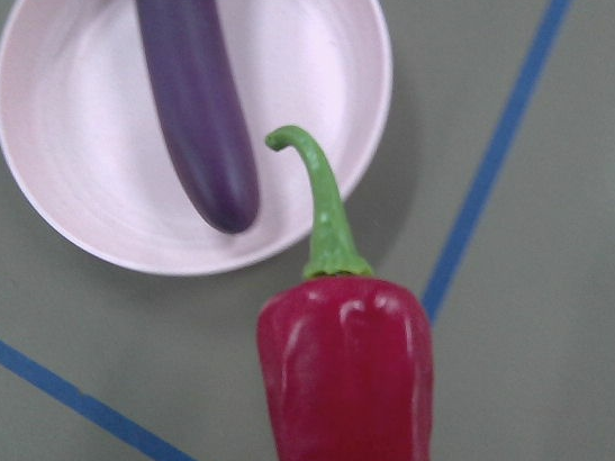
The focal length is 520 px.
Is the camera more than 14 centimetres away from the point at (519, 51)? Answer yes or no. yes
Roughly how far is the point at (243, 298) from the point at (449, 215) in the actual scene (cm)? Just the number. 11.2
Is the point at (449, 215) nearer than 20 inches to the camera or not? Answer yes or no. yes
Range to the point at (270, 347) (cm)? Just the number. 11.3
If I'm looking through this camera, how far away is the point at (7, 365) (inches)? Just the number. 10.5
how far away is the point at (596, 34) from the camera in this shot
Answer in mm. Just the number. 274
